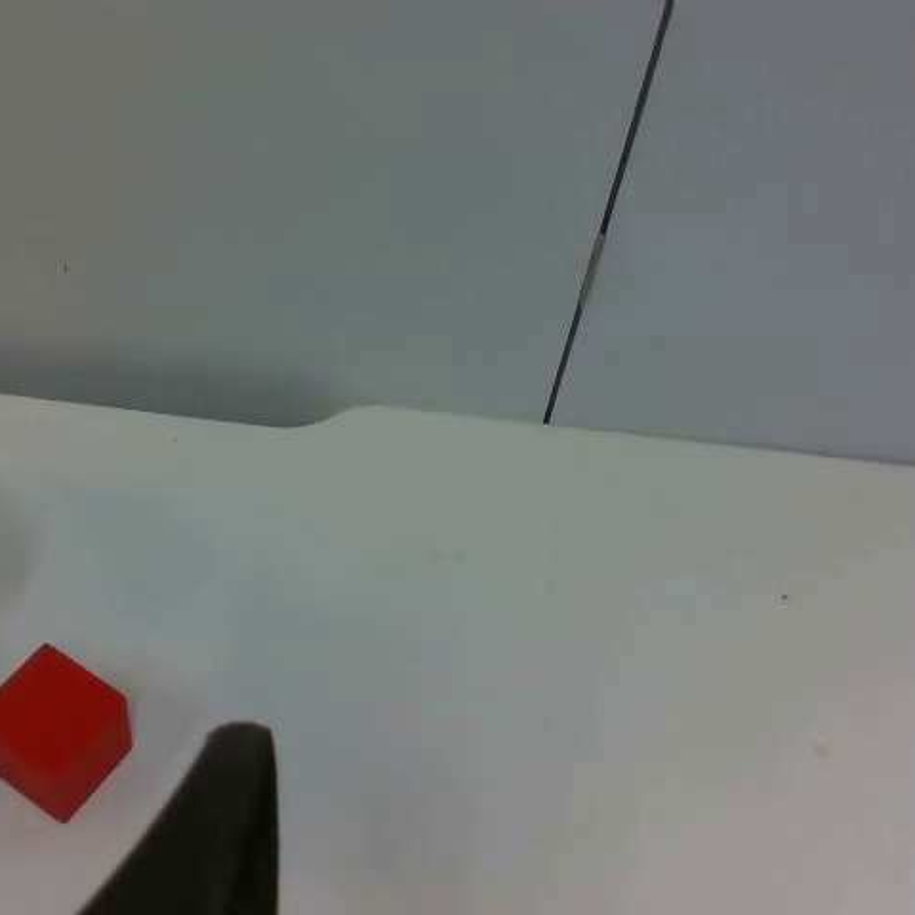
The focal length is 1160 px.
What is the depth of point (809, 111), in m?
0.531
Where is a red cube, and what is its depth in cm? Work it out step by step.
Position in the image: (54, 731)
Edges: (7, 783), (100, 676)
Apparent size = sqrt((100 - 7)**2 + (783 - 676)**2) = 142 px
Physical size ~ 6.5 cm
Distance = focal length * physical size / apparent size = 1160 * 6.5 / 142 = 53.1 cm
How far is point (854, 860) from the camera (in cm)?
54.0
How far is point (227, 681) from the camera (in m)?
0.586
